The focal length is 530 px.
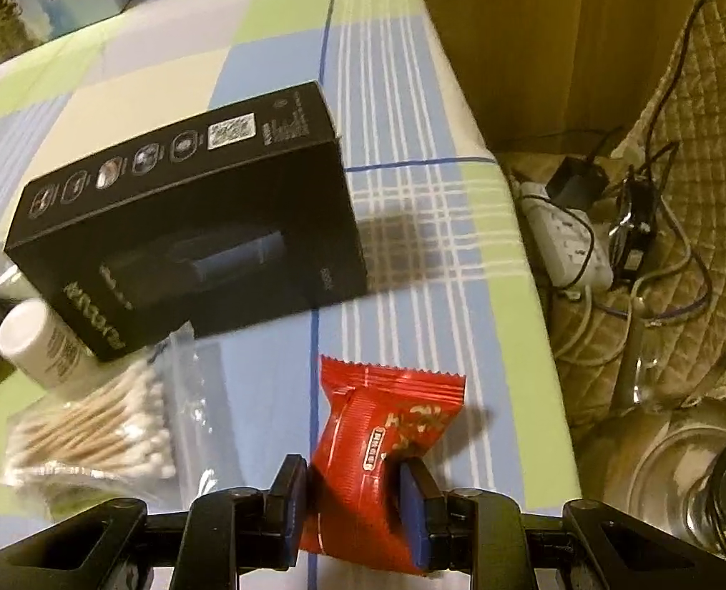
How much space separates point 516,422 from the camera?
18.2 cm

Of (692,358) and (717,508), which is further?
(692,358)

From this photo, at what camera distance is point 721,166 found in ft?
1.778

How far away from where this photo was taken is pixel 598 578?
0.063 meters

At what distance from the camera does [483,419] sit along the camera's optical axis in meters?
0.185

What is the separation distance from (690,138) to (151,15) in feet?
2.171

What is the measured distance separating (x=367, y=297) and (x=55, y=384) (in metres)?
0.136

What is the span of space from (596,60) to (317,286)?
696mm

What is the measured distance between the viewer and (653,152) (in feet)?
2.148

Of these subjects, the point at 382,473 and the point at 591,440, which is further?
the point at 591,440

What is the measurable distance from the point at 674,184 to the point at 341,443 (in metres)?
0.690

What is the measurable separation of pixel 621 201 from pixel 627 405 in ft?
0.932

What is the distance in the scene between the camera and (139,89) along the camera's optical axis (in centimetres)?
36.2

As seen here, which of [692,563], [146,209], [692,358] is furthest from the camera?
[692,358]

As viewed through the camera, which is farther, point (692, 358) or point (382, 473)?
point (692, 358)

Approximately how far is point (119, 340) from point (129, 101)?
9.04 inches

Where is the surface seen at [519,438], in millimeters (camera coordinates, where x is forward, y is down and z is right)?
(178, 50, 55)

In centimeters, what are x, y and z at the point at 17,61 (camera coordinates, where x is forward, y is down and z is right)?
(47.0, -27.4, -38.4)

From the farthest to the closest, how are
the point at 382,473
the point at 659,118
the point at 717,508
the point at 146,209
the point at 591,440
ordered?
the point at 659,118 > the point at 591,440 > the point at 717,508 > the point at 146,209 > the point at 382,473

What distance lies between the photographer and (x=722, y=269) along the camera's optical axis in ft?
1.847

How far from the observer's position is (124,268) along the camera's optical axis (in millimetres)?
181

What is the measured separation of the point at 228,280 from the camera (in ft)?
0.647

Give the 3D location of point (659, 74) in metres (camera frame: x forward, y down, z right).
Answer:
(0.703, -0.358, 0.466)
